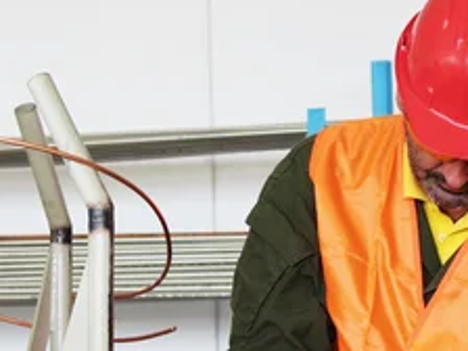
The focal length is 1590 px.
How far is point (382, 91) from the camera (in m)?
3.812
